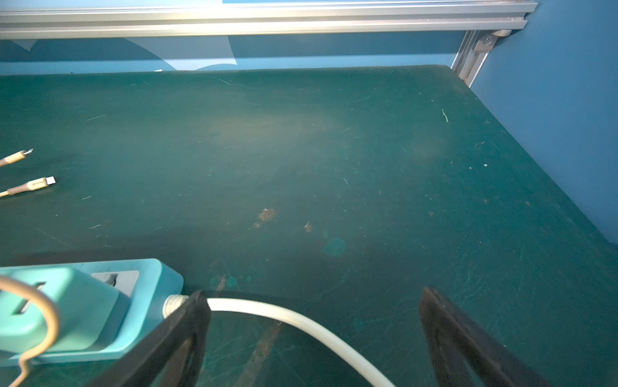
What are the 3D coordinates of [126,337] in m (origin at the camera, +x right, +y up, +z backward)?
(-0.104, -0.082, -0.123)

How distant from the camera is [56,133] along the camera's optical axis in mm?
286

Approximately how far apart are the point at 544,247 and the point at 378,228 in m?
0.14

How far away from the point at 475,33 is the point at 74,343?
0.56 m

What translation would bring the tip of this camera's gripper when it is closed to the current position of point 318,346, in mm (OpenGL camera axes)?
(6, -51, -50)

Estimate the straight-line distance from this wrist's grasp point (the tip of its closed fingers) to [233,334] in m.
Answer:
0.09

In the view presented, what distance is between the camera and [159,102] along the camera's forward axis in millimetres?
333

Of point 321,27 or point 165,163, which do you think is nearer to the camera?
point 165,163

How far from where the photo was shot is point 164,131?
0.29 m

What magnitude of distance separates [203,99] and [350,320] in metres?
0.34

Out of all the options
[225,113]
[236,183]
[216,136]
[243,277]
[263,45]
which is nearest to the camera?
[243,277]

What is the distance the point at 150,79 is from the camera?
0.38 m

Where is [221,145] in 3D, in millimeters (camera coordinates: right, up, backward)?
(-109, 43, -271)

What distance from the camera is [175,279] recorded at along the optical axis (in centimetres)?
15.9

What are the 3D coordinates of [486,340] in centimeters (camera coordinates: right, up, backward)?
(5.4, -4.5, -6.7)

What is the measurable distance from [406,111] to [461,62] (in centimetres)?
19.1

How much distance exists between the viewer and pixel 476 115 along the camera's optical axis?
311 millimetres

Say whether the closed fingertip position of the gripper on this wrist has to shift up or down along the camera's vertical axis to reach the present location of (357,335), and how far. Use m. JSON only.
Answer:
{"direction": "down", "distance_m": 0.047}

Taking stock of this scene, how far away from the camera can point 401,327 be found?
0.497ft

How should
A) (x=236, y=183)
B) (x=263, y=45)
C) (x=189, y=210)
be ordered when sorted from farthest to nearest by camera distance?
(x=263, y=45) > (x=236, y=183) > (x=189, y=210)

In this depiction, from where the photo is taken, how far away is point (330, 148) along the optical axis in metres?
0.27

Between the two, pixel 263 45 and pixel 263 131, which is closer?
pixel 263 131

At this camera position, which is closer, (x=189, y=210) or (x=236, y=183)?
(x=189, y=210)

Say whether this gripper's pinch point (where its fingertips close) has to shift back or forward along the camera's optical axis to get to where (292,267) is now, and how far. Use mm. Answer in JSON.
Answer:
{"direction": "forward", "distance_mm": 82}

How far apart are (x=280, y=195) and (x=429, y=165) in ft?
0.57

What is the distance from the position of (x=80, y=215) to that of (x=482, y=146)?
0.45 meters

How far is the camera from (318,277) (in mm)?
172
